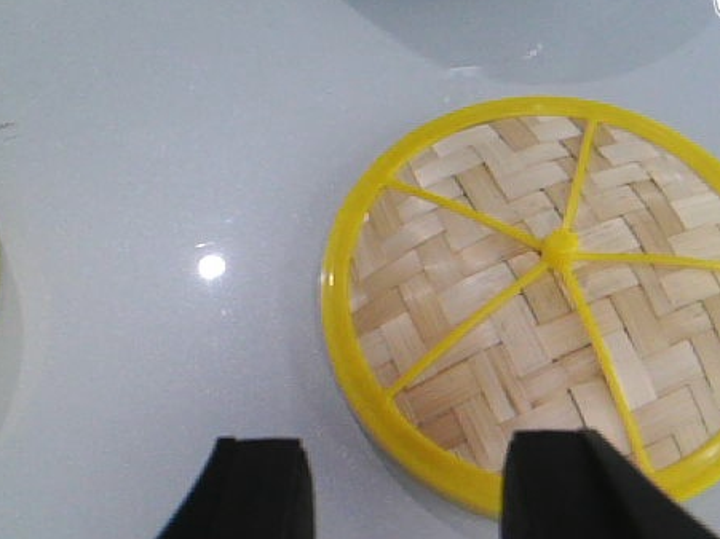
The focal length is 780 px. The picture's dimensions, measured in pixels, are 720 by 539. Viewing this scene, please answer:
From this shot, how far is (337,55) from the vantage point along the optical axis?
47.5 cm

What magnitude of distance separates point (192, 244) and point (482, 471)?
0.630 feet

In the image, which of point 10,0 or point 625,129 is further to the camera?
point 10,0

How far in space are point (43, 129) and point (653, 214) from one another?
1.101ft

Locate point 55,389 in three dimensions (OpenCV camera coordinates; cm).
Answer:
(-14.4, 5.7, 38.2)

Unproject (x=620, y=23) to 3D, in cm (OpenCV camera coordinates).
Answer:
(15.7, -14.9, 47.3)

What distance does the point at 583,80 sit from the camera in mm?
454

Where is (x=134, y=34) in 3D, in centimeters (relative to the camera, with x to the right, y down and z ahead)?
(-13.7, -14.4, 49.2)

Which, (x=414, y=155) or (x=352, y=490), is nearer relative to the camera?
(x=352, y=490)

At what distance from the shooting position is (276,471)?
0.101 meters

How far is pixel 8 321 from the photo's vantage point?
15.79 inches

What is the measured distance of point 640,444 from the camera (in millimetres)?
323

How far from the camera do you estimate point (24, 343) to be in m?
0.395

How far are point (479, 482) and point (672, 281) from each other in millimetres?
126

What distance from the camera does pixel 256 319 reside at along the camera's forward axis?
39.3cm

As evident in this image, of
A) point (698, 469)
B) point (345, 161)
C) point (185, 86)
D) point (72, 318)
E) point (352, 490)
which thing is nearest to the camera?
point (698, 469)

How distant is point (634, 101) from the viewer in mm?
444

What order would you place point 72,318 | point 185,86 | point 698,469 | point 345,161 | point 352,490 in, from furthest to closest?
point 185,86 > point 345,161 > point 72,318 > point 352,490 > point 698,469

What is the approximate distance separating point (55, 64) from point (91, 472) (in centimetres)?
25.5

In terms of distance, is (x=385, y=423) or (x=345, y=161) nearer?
(x=385, y=423)

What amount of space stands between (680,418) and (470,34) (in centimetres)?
26.2

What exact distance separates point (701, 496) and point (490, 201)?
0.530 feet

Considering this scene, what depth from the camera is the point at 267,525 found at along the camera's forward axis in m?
0.090
